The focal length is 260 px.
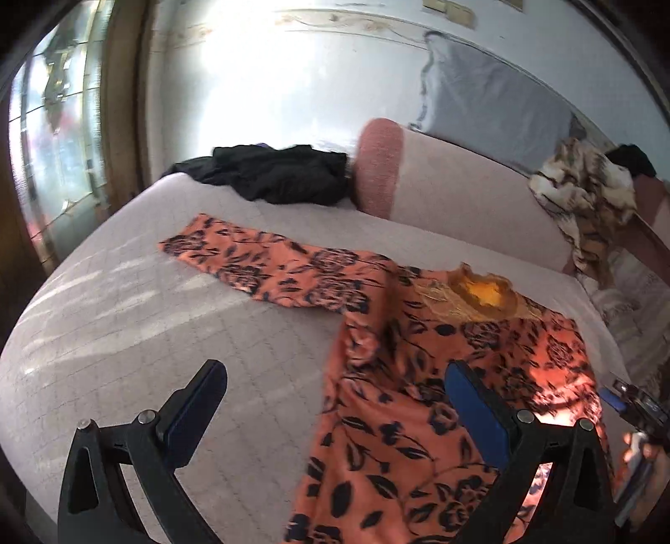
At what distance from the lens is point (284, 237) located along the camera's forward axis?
39.5 centimetres

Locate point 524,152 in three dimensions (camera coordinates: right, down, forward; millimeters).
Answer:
(585, -415, 545)

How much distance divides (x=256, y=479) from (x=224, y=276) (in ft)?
0.815

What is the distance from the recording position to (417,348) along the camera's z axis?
0.280m

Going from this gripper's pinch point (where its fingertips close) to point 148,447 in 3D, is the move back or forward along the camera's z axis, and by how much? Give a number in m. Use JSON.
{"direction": "back", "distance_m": 0.083}

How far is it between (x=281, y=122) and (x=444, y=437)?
92.6 cm

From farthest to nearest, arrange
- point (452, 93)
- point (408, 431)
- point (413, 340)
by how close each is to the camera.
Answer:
1. point (452, 93)
2. point (413, 340)
3. point (408, 431)

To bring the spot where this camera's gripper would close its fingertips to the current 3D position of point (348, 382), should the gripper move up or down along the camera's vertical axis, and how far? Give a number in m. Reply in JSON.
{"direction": "down", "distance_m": 0.055}

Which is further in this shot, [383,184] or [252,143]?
[252,143]

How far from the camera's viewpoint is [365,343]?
0.241 m

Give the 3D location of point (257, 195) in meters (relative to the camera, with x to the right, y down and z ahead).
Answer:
(-0.154, -0.184, 0.479)

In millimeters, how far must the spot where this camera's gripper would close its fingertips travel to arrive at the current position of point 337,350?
136

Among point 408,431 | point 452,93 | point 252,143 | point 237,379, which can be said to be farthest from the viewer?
point 252,143

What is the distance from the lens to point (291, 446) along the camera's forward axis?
0.629 feet

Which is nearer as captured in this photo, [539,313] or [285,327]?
[285,327]

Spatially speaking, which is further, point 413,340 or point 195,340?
point 413,340

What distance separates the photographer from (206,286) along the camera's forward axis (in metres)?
0.314

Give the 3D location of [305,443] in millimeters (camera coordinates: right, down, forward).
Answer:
(-25, 138, 196)

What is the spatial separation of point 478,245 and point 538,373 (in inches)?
15.59

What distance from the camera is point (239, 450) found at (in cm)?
17.8

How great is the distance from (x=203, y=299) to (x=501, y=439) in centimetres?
32.5

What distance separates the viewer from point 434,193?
0.547 meters

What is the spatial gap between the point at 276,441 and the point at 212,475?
67 mm

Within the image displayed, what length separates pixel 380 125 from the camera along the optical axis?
1.906 ft

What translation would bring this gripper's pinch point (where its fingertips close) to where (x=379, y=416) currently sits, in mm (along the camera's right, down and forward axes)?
(41, 82, 79)

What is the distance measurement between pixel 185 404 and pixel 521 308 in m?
0.507

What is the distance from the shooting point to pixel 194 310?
281 mm
